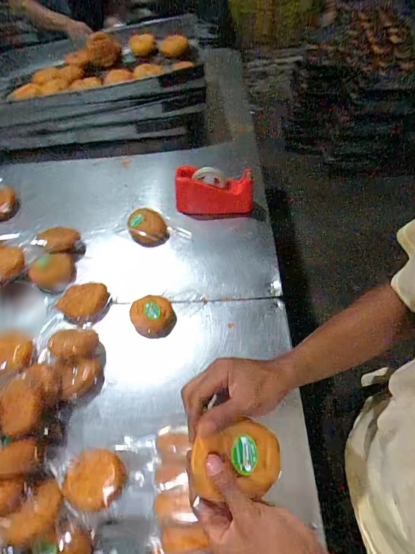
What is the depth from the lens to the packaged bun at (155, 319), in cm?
69.0
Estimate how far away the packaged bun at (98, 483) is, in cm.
53.0
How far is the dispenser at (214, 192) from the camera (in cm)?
82.6
